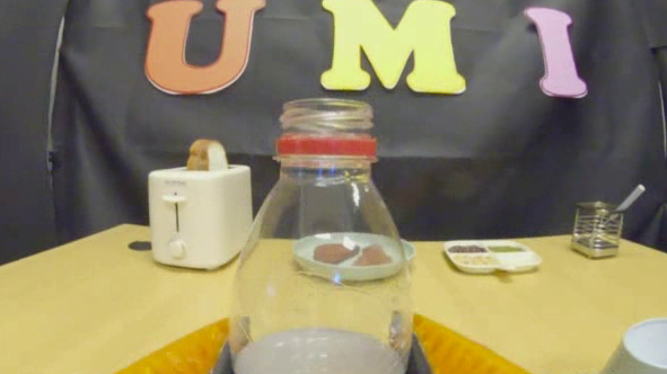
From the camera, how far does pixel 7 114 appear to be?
58.8cm

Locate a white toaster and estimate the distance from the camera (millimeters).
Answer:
[199, 212], 491 millimeters

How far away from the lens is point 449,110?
79.1 centimetres

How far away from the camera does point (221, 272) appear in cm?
50.1

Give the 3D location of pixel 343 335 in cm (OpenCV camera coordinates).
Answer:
(0.3, 4.7, 9.5)

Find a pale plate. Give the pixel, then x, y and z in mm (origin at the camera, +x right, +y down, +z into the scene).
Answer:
[353, 256], at (6, 22, 98)

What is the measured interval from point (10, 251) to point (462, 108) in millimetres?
1130

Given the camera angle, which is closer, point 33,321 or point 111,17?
point 33,321

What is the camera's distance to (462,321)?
0.342 m

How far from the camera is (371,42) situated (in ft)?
2.598

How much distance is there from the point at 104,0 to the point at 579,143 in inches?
52.67

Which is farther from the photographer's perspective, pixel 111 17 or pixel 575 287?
pixel 111 17

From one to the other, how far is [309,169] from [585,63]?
1.057m

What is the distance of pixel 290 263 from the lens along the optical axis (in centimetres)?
9.8

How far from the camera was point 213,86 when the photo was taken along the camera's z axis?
782 mm

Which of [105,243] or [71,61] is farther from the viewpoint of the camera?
[71,61]

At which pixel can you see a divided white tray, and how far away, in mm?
(491, 256), 557 mm

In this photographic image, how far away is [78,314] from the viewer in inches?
11.72

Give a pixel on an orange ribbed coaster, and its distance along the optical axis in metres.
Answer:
[477, 368], 0.094 metres

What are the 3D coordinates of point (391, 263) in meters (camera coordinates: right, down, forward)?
(0.016, 0.025, 0.102)

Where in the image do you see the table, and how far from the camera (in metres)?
(36,319), 0.263 metres

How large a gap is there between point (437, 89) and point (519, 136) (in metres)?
0.237

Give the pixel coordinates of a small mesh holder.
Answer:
(596,229)
